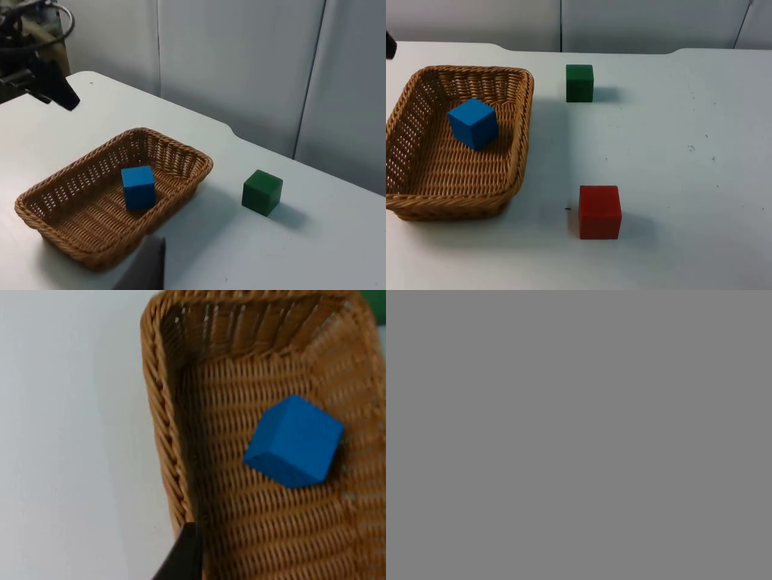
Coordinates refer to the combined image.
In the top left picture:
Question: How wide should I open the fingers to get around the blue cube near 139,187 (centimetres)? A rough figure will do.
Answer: 5 centimetres

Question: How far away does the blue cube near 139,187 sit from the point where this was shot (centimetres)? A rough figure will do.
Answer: 66 centimetres

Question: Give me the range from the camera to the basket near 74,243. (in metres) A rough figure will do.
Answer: 0.55 metres

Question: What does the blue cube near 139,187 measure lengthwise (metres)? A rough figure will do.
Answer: 0.07 metres

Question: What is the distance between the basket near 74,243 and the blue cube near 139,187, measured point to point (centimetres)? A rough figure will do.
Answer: 15 centimetres

